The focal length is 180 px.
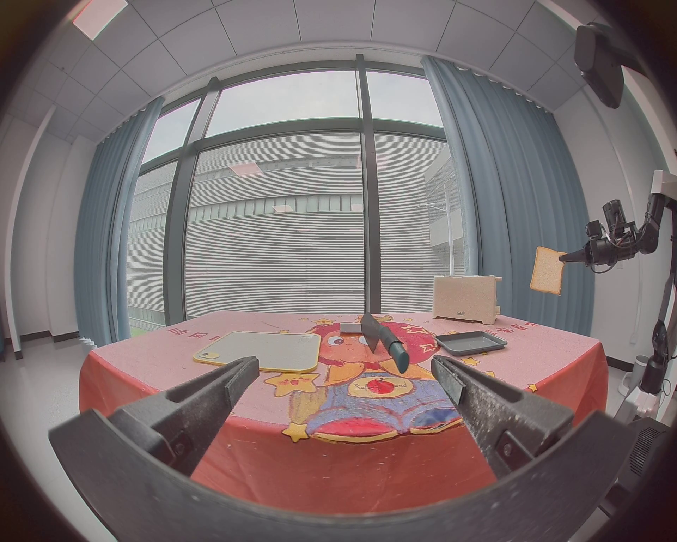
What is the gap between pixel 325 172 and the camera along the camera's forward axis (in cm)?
119.3

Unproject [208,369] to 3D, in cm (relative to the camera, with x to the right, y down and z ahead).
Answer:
(-23.6, 17.9, 25.8)

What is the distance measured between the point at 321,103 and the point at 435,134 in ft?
3.154

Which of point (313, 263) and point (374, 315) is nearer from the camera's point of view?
point (374, 315)

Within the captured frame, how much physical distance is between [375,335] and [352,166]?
3.920ft

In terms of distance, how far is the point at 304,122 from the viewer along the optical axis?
1.135m

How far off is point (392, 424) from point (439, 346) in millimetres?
272

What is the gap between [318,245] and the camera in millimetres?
1186

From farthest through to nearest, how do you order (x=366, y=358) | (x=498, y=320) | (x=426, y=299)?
1. (x=426, y=299)
2. (x=498, y=320)
3. (x=366, y=358)

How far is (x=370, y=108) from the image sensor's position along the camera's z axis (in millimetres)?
1056

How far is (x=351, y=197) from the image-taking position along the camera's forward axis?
3.904ft

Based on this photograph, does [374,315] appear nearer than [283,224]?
Yes

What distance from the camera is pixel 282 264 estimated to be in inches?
46.79

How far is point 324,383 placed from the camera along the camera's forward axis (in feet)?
0.844

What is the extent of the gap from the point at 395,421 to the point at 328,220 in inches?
44.93

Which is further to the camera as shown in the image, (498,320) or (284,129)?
(284,129)

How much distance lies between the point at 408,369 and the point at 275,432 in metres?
0.238

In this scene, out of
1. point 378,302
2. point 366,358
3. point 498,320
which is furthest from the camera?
point 378,302

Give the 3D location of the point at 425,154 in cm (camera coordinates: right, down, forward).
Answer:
(62.2, -83.9, 113.9)

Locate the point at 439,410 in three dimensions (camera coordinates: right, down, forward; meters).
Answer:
(0.124, 0.177, 0.177)

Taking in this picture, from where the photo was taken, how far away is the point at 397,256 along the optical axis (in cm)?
113.7

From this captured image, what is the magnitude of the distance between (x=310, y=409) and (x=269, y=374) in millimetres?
116

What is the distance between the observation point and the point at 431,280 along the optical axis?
112.8 centimetres
